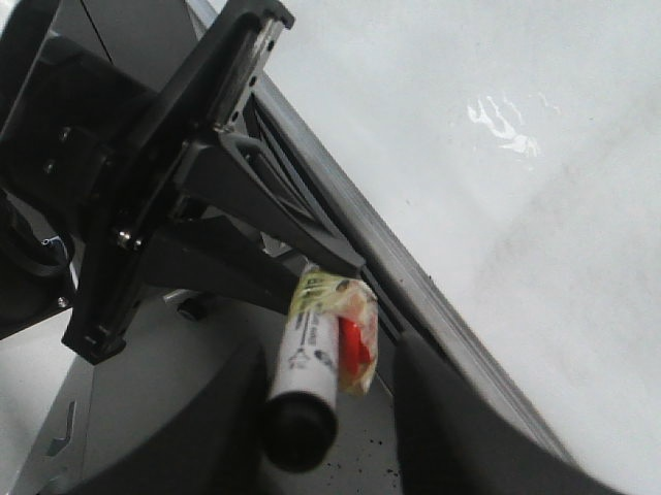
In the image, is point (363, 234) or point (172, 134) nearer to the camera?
point (172, 134)

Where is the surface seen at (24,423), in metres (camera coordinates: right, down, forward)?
(-0.250, 0.150, 0.410)

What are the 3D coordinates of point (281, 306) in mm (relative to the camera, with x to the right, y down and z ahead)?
(-20, 26, 186)

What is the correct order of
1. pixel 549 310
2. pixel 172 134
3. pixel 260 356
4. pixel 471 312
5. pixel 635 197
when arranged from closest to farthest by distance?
pixel 260 356
pixel 172 134
pixel 635 197
pixel 549 310
pixel 471 312

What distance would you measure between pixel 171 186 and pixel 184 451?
13.4 centimetres

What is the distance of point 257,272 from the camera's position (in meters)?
0.188

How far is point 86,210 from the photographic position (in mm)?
183

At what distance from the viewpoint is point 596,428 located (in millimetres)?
230

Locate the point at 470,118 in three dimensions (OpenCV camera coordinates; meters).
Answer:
(0.077, -0.068, 0.289)

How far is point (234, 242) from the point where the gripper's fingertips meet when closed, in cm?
9.0

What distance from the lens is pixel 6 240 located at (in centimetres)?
36.3

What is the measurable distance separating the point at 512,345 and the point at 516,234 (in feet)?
0.189

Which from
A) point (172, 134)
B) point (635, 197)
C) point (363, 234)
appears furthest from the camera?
point (363, 234)

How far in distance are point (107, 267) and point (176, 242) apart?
3.3 cm

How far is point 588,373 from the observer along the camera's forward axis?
0.234 meters

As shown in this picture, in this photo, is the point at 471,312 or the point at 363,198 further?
the point at 363,198

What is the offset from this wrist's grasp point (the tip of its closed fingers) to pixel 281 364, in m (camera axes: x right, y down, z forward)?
(-0.014, -0.001, 0.006)

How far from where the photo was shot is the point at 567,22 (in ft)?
0.833

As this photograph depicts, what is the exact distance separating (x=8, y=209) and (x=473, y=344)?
0.327 m

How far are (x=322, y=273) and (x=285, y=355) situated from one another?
0.053 meters

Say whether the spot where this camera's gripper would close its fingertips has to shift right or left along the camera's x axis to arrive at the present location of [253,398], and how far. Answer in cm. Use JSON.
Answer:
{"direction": "left", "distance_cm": 1.9}

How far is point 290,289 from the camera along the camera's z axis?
18.9cm

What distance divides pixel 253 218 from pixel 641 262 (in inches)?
6.68

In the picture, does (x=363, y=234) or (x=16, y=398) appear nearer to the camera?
(x=363, y=234)

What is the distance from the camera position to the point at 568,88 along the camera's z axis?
0.251 metres

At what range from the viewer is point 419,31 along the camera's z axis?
32.2cm

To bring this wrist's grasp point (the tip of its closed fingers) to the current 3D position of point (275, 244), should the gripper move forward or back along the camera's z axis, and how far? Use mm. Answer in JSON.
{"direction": "forward", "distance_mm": 76}
